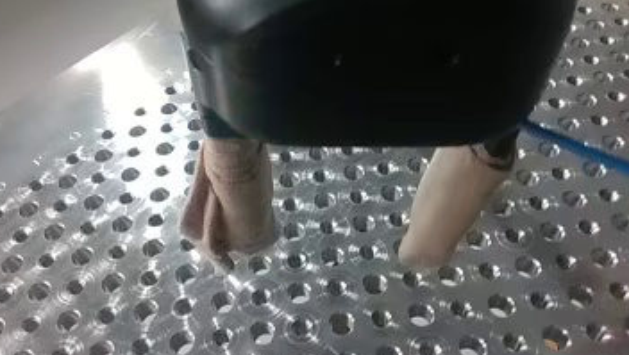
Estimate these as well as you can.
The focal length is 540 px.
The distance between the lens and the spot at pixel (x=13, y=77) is 11.9in.
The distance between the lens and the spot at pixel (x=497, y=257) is 8.0in.
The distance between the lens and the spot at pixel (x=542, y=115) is 9.9in.
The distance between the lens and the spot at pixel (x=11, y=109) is 11.2in.
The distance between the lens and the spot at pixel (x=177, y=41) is 12.3in.
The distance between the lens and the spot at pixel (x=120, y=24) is 13.0in.
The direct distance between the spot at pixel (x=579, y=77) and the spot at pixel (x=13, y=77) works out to 11.7in.
